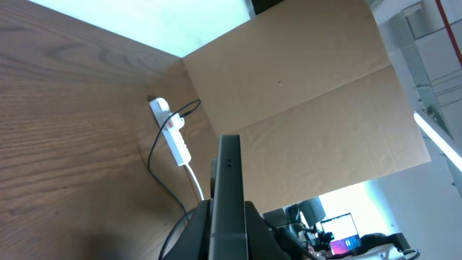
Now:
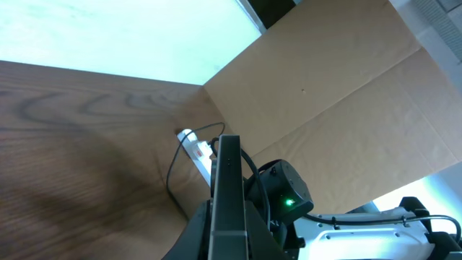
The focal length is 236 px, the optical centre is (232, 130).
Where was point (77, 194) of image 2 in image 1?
[37, 142]
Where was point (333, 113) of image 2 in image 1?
[304, 109]
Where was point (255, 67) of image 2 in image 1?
[238, 50]
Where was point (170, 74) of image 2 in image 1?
[151, 38]
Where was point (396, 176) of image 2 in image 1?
[346, 176]
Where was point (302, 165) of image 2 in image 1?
[265, 154]
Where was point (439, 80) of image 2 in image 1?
[398, 97]
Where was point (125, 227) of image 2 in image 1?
[85, 183]
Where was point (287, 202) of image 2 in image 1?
moved
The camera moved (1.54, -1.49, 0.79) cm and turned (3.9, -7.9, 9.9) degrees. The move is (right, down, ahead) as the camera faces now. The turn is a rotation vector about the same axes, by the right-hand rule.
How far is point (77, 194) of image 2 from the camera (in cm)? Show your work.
Match in image 1: (37, 142)
Lens distortion: small
Corrected for the turn = (37, 142) rotated by (-3.9, 7.9, -9.9) degrees = (90, 184)
Parallax in x = 90 - 77 = 13 px
Pixels from centre = 90 - 232 = -142 px
Depth = (focal length * move right - pixels from centre * move ahead) / parallax = (236 * 1.54 - (-142) * 0.79) / 13 = (363.44 - (-112.18)) / 13 = 475.62 / 13 = 36.6 cm
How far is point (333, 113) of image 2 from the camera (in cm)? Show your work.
Match in image 1: (304, 109)
Lens distortion: small
Corrected for the turn = (304, 109) rotated by (-3.9, 7.9, -9.9) degrees = (337, 109)
Parallax in x = 337 - 333 = 4 px, too small to triangulate
Depth by eye: about 93.8 cm
